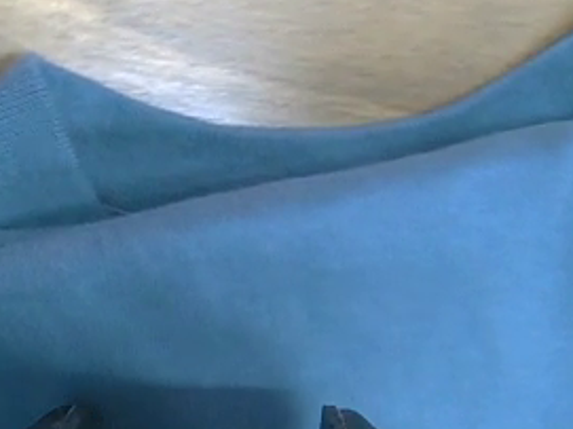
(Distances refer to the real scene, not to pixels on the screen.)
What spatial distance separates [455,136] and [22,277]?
0.332 ft

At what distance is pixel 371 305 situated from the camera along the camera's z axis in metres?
0.177

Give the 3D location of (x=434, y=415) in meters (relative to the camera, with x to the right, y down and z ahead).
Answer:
(0.034, 0.046, 0.189)

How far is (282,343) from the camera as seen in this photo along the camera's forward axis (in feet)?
0.554

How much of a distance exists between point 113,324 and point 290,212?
4.2cm

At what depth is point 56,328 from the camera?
0.477ft

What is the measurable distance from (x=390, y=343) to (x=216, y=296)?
0.044 meters

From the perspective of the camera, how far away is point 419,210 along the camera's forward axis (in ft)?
0.589

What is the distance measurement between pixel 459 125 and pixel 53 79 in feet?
0.298

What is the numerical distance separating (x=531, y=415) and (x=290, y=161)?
0.089m

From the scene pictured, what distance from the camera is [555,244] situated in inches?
7.85

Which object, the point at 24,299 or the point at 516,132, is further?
the point at 516,132

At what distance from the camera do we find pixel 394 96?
19.1cm

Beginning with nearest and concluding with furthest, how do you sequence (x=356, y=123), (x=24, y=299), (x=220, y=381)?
(x=24, y=299) < (x=220, y=381) < (x=356, y=123)

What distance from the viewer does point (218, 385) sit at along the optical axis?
164mm

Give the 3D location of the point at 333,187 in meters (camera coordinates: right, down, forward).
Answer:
(0.009, -0.005, 0.172)

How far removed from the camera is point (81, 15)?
0.514 ft

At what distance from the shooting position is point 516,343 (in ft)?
0.650

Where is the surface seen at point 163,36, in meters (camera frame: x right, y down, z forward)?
(-0.024, -0.034, 0.164)

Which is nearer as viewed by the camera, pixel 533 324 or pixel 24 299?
pixel 24 299

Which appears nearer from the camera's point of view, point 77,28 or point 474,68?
point 77,28

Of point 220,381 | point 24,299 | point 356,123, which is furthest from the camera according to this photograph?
point 356,123
